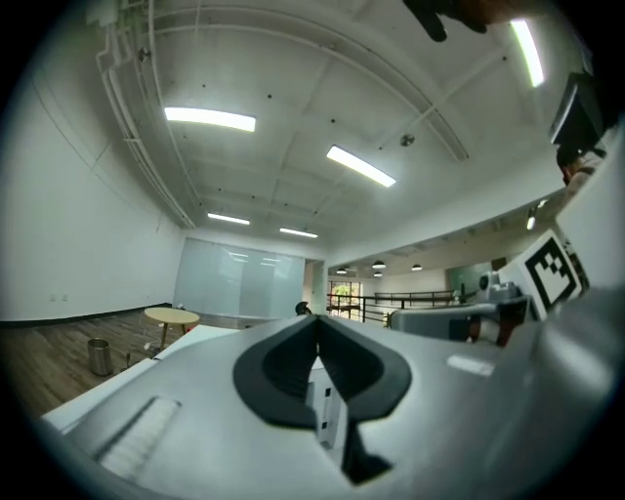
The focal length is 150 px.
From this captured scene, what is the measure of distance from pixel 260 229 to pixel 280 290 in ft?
7.032

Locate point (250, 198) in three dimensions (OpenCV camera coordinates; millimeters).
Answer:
(-1763, -1300, 3953)

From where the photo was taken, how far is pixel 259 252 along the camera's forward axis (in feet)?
15.012

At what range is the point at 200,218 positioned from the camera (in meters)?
4.075

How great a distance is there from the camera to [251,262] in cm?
440.2

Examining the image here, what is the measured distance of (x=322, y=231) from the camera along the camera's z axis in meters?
5.507

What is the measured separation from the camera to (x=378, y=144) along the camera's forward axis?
2.099m

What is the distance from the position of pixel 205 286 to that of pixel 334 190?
448.6 cm

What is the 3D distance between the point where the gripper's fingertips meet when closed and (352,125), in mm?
2651

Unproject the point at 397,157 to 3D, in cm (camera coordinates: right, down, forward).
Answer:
(159.1, -159.4, 226.0)

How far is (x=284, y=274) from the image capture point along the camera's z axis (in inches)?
184.41

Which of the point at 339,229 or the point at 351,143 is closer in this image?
the point at 351,143

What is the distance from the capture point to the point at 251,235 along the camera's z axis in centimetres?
460.6

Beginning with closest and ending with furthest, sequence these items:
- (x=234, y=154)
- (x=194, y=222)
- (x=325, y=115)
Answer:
(x=325, y=115)
(x=234, y=154)
(x=194, y=222)

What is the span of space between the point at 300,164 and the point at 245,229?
2.890 m

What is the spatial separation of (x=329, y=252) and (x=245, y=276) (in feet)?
9.623

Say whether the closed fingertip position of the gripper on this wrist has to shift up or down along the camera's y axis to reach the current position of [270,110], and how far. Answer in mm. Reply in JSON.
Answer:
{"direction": "up", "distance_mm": 2042}

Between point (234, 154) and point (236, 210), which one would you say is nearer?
point (234, 154)

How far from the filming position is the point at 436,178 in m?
2.092

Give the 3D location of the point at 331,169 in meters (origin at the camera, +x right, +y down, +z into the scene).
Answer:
(0.409, -1.545, 2.842)

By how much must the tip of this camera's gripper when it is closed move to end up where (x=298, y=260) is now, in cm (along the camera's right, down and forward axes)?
(-47.0, 51.2, 488.6)

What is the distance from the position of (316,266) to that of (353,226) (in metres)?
2.063

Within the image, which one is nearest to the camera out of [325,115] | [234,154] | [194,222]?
[325,115]

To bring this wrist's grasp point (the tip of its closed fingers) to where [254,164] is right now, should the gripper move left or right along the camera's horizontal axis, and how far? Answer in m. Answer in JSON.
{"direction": "left", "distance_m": 1.218}

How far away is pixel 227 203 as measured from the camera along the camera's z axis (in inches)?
156.56

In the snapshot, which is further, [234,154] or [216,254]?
[216,254]

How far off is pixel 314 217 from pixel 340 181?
63.79 inches
